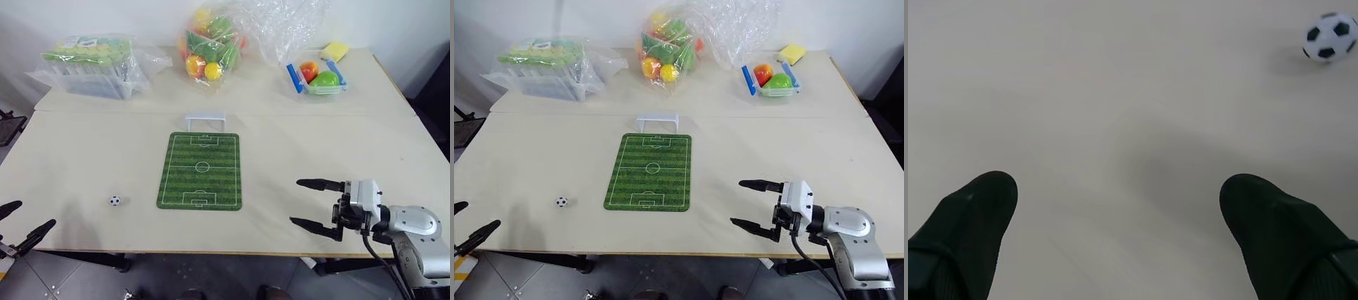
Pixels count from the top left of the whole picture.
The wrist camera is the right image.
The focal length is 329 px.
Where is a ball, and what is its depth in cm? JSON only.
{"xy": [1331, 36], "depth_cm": 16.5}
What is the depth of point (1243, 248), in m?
0.089
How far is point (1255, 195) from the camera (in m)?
0.086
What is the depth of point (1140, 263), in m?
0.132
